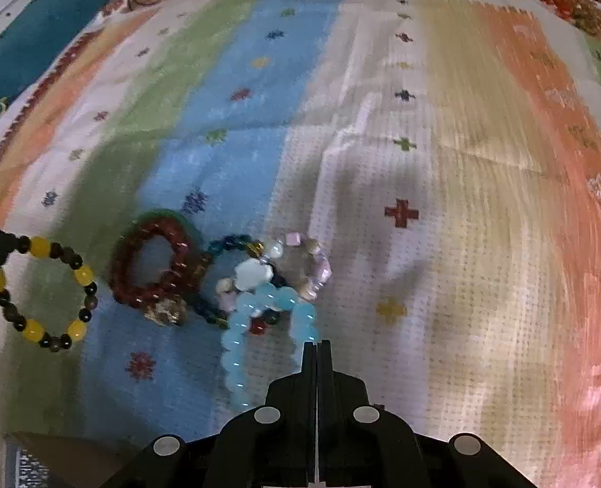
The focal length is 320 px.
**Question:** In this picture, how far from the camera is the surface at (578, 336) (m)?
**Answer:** Approx. 0.14 m.

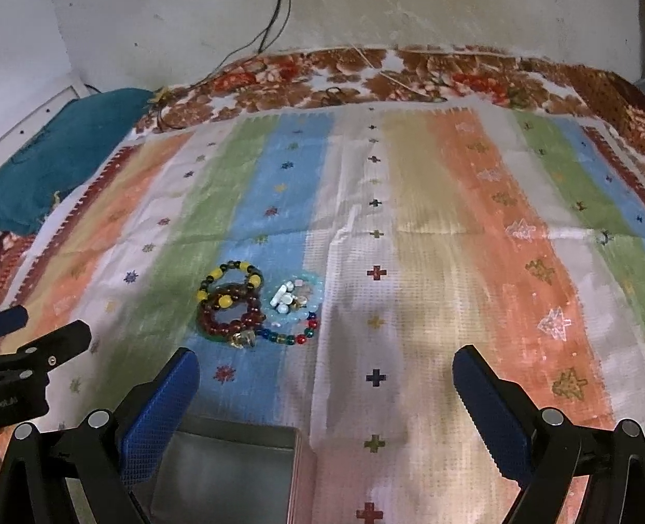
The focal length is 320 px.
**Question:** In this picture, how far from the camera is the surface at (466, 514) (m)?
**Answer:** Approx. 0.16 m.

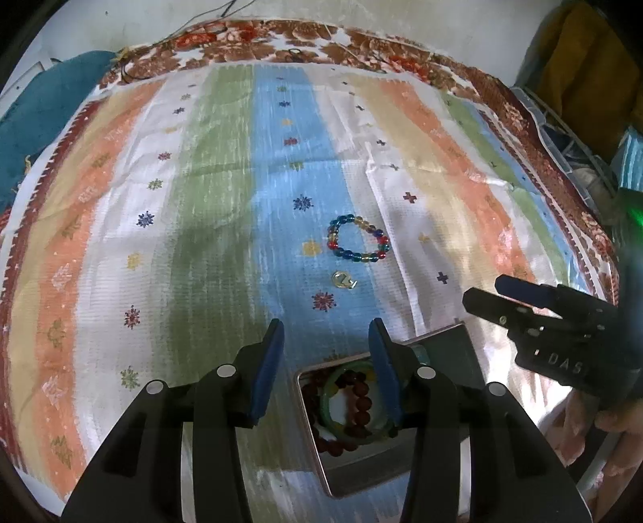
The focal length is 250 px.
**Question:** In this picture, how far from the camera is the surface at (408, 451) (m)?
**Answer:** Approx. 0.17 m.

